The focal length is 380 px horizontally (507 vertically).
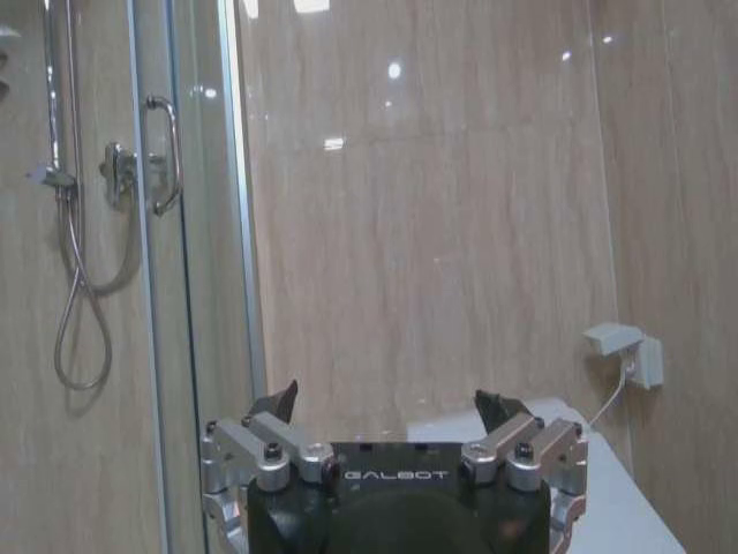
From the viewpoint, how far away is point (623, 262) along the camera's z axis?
1058 mm

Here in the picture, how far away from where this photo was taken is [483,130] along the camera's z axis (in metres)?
1.097

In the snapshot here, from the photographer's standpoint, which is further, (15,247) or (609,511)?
(15,247)

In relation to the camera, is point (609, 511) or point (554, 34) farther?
point (554, 34)

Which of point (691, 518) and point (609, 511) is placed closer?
point (609, 511)

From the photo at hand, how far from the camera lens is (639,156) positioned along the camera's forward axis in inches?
38.36

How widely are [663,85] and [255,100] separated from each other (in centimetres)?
108.0

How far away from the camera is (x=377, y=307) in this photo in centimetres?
107.6

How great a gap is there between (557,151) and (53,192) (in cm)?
141.0

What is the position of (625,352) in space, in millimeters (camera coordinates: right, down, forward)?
(688, 139, 988)

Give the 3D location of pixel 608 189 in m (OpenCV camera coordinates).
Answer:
(0.710, -0.210, 1.094)

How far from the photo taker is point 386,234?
1.081 metres

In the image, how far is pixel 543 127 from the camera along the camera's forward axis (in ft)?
3.619

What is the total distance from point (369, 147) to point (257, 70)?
382 millimetres

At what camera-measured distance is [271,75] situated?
1113 millimetres

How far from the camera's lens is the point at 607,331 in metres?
0.979

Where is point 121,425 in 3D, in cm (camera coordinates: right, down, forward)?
(-66.5, 28.4, 98.8)

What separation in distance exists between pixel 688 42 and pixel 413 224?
0.701 meters

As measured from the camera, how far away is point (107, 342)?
3.241 feet

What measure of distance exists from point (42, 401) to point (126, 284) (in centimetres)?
30.7

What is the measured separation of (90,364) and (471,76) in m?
1.225
